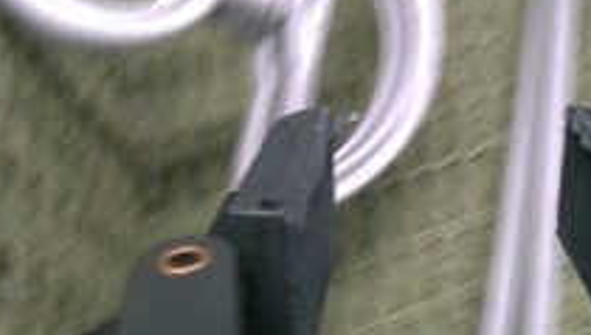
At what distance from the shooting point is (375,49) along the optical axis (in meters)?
0.252

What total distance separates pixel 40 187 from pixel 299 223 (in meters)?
0.107

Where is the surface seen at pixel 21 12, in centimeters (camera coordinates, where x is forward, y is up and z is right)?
(16.7, 4.0, -7.0)

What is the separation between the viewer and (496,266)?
209 millimetres

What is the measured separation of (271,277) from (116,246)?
13.7 cm

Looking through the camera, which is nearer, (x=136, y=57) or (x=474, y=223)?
(x=474, y=223)

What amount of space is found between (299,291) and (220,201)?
0.161 metres

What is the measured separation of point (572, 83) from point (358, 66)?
0.087m

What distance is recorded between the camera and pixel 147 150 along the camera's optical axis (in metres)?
0.246

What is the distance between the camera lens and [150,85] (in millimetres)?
259

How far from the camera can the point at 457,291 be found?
0.685 feet

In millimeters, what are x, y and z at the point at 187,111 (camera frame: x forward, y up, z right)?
(252, 23, -42)

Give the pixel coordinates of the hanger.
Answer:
[533,206]

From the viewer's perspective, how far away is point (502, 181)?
0.724ft

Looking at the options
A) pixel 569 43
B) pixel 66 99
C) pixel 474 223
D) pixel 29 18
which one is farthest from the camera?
pixel 569 43

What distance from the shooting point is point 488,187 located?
221 mm

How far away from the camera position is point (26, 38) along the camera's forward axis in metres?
0.177

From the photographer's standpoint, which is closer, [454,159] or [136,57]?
[454,159]
